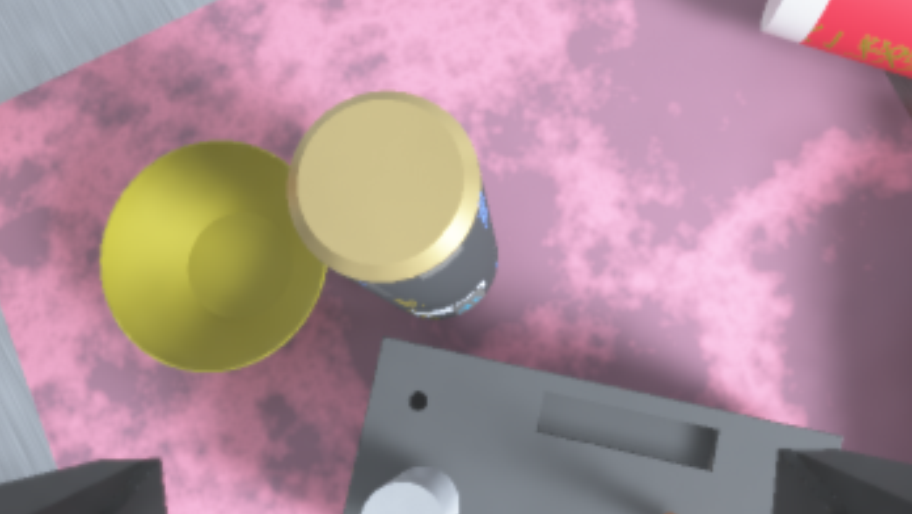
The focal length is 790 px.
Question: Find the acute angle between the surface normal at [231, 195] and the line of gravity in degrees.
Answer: 45

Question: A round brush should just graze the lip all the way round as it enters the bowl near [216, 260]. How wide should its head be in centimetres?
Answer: 9.2

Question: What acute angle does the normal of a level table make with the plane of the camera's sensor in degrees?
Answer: 80

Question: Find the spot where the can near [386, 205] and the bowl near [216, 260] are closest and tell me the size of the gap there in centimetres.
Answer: 1.3

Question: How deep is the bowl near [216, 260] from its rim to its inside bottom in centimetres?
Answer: 3.0

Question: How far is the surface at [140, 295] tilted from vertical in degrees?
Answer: 36

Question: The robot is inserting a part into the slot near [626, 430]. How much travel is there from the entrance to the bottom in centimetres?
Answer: 0.6

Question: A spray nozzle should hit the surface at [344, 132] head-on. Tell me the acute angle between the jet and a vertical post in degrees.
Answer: 0

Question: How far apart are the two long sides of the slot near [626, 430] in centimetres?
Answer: 1.4

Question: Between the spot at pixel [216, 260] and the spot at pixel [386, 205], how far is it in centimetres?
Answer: 16.4

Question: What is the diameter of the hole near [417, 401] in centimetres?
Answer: 0.7

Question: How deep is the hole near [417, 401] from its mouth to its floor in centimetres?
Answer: 0.7

